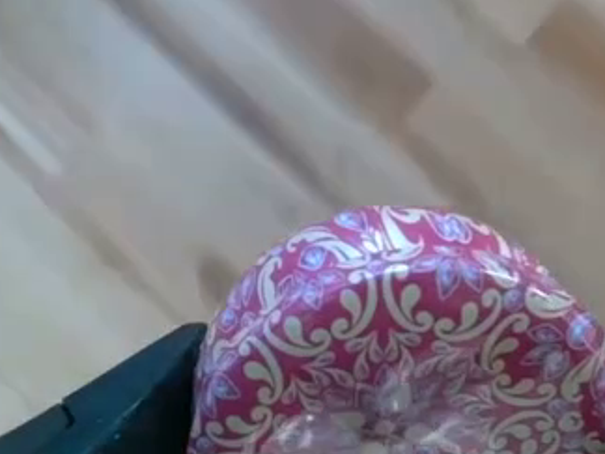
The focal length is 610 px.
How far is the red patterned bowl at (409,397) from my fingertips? 2.4 cm
